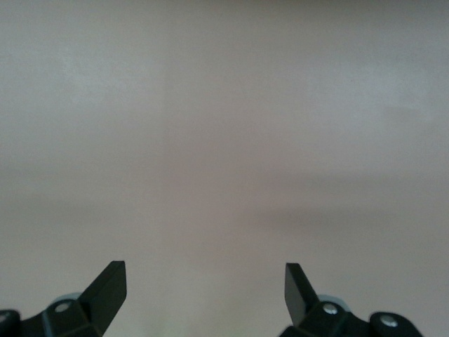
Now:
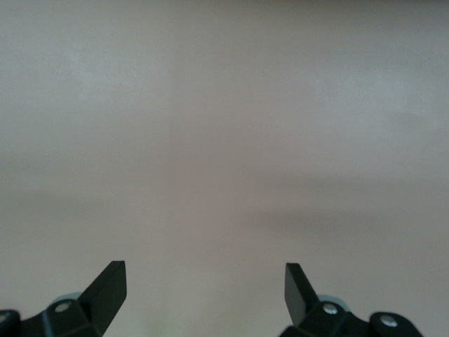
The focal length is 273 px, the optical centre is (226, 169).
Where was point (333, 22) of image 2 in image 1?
[323, 19]
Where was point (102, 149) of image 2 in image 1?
[97, 151]
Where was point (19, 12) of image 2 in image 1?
[10, 18]
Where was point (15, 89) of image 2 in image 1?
[9, 94]
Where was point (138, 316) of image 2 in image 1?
[138, 316]
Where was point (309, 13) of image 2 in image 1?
[299, 10]
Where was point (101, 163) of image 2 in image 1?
[96, 165]
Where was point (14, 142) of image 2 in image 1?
[10, 146]
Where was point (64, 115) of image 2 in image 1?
[58, 118]
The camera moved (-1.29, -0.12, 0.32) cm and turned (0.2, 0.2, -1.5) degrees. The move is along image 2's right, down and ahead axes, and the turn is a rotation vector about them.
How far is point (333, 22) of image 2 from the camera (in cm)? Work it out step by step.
Same point in image 1: (323, 19)
Lens distortion: small
Corrected for the turn = (323, 19) rotated by (-0.2, -0.2, 1.5) degrees = (326, 23)
Parallax in x = 326 - 333 = -7 px, too small to triangulate
Estimated depth ≈ 53.0 cm
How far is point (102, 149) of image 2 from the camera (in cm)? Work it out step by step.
Same point in image 1: (97, 151)
Lens distortion: small
Corrected for the turn = (97, 151) rotated by (-0.2, -0.2, 1.5) degrees = (96, 149)
Parallax in x = 96 - 102 = -6 px, too small to triangulate
Estimated depth ≈ 55.9 cm
